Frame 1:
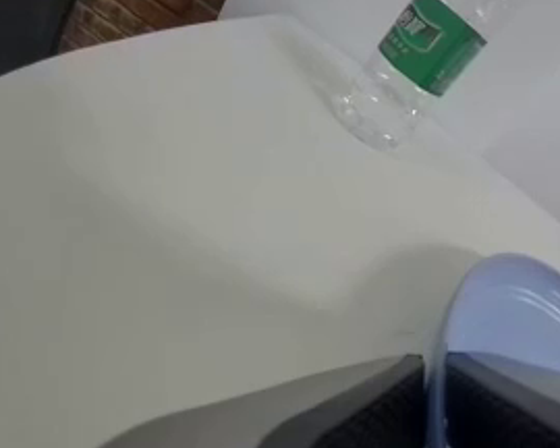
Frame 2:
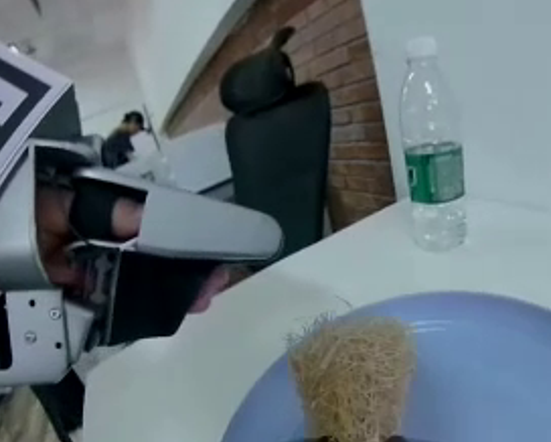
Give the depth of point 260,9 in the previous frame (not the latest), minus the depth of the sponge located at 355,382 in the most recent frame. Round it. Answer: 28 cm
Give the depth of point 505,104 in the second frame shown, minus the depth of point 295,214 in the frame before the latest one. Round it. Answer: 17 cm
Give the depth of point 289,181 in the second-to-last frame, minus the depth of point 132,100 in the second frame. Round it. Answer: -427 cm
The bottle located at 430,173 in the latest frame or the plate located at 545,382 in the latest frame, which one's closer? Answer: the plate
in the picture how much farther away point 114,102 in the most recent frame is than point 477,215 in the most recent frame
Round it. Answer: about 401 cm
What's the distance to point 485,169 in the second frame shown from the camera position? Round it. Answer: about 40 cm
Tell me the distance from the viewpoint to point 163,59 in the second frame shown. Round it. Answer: about 259 cm
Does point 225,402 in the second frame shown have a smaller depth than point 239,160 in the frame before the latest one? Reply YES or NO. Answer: NO
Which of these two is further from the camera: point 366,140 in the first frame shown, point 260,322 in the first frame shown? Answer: point 366,140 in the first frame shown
